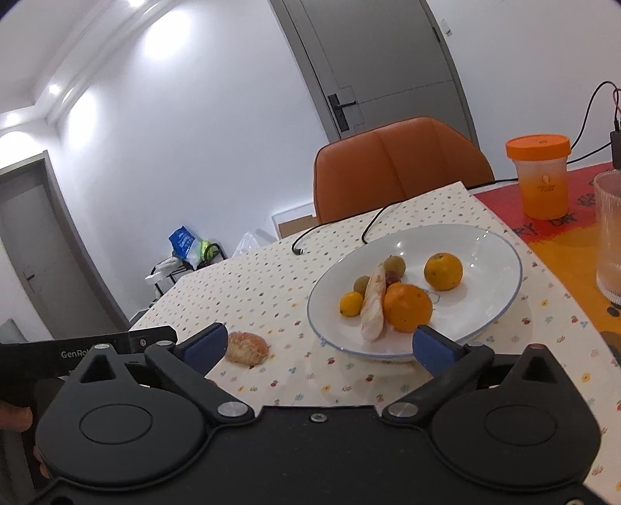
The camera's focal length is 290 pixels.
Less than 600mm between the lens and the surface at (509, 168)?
no
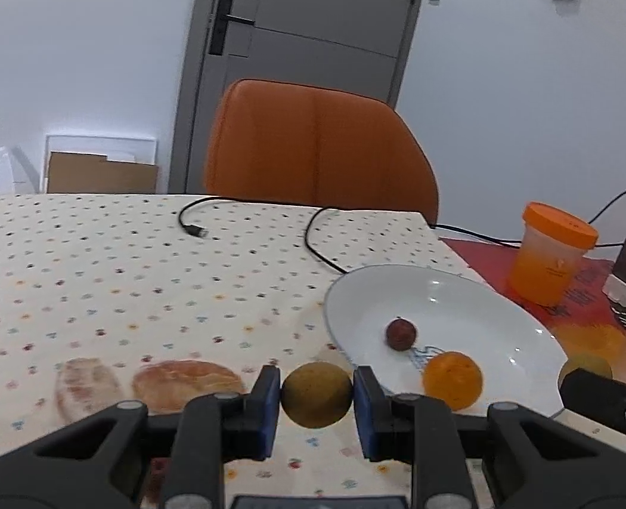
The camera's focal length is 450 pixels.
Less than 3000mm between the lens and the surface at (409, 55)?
yes
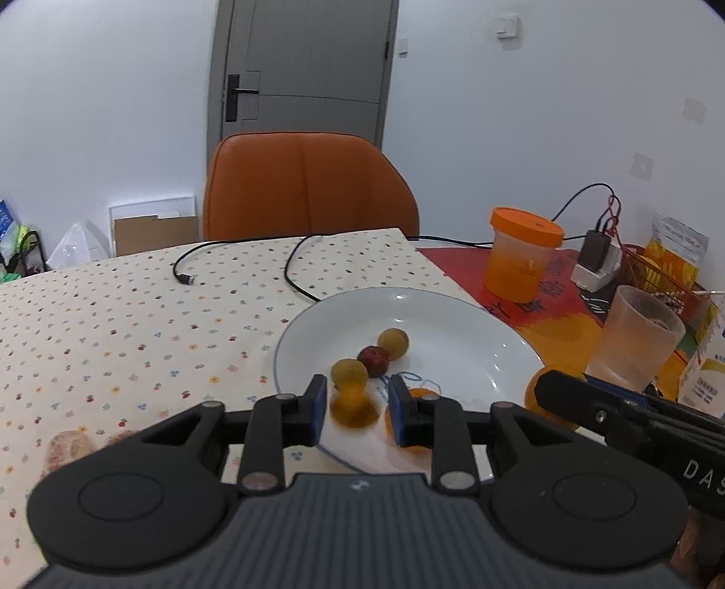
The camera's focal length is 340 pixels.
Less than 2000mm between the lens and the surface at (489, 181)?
yes
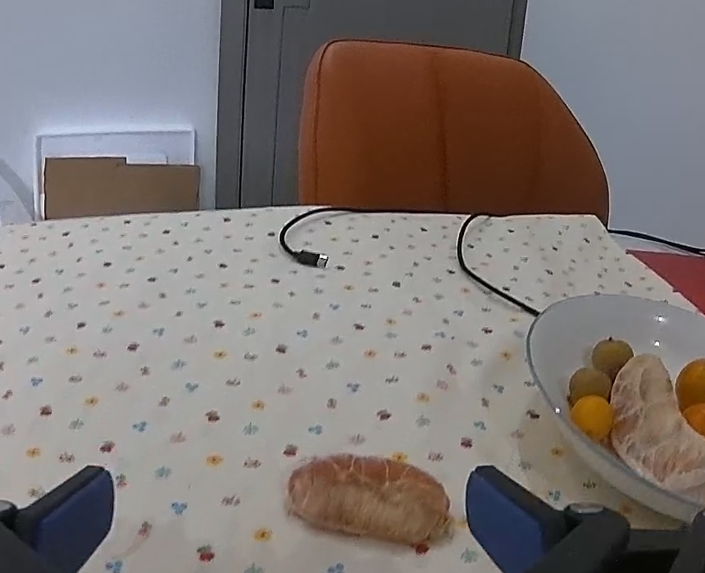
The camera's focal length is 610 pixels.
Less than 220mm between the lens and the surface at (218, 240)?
no
